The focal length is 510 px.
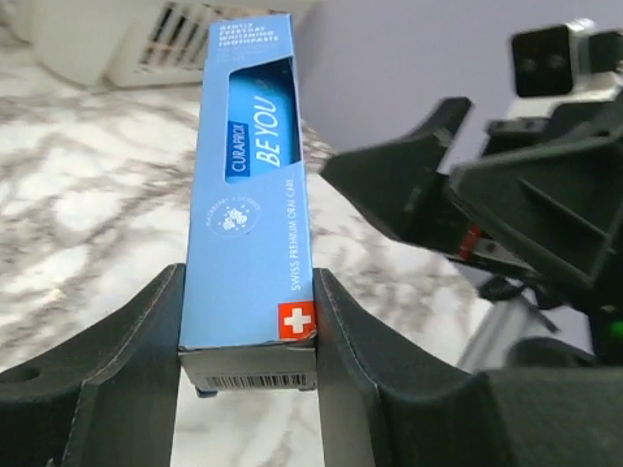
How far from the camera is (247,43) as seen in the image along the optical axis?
0.695 feet

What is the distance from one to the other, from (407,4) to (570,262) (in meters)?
0.545

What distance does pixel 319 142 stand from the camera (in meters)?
0.724

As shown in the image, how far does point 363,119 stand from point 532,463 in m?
0.742

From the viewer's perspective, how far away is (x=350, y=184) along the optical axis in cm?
28.1

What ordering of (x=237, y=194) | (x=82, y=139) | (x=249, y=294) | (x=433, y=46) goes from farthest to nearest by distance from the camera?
(x=433, y=46)
(x=82, y=139)
(x=237, y=194)
(x=249, y=294)

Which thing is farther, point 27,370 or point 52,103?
point 52,103

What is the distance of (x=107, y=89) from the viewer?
54.9 centimetres

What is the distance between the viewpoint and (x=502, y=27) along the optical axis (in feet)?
2.040

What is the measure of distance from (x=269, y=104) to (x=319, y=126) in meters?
0.607

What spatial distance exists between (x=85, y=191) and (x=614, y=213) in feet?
1.301

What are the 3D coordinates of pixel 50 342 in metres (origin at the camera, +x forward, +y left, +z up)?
(0.340, 0.180, -0.075)

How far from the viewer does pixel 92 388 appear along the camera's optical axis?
6.7cm

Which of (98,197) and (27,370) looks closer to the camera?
(27,370)

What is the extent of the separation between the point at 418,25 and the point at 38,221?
52.5 centimetres

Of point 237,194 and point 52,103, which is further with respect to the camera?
point 52,103

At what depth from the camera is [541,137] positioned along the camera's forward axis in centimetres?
28.2

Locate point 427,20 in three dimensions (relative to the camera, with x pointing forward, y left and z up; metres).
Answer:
(0.662, -0.150, 0.277)

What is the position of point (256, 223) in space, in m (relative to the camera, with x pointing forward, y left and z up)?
(0.150, 0.016, 0.003)

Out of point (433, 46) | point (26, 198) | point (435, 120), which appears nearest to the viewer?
point (435, 120)

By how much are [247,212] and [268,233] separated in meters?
0.011

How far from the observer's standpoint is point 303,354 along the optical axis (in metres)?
0.131

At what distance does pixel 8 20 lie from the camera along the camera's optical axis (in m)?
0.504
